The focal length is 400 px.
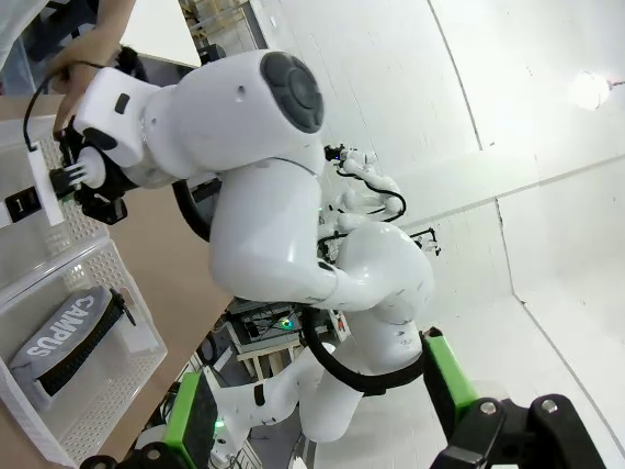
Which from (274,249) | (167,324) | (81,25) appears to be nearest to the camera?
(274,249)

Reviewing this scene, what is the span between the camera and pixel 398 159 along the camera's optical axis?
12.986 ft

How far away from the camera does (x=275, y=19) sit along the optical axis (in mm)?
3592

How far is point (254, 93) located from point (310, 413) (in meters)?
0.758

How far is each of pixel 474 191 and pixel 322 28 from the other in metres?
2.278

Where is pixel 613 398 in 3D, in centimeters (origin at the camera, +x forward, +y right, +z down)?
(218.2, 227.3, 118.4)

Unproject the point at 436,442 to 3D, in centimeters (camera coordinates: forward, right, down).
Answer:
(266.2, 96.9, 157.3)

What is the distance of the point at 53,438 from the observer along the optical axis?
0.337 m

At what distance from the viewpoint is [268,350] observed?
8.588 feet

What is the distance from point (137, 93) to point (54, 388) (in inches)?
13.60

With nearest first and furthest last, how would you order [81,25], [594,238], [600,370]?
[81,25], [600,370], [594,238]

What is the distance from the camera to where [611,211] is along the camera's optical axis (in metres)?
3.792

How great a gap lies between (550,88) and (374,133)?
2.005 m

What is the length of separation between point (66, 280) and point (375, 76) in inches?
145.26

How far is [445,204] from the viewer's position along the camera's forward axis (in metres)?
4.056

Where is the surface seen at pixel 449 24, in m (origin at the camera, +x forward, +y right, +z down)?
(3.424, 1.363, -2.083)

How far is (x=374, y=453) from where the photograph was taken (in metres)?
2.810

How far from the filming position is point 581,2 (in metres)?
3.075

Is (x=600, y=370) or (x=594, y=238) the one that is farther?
(x=594, y=238)

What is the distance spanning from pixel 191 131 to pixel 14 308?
381 mm

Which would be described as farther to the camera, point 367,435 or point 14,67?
point 367,435

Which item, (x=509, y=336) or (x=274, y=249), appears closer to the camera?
(x=274, y=249)

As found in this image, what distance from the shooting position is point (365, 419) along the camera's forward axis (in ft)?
10.753
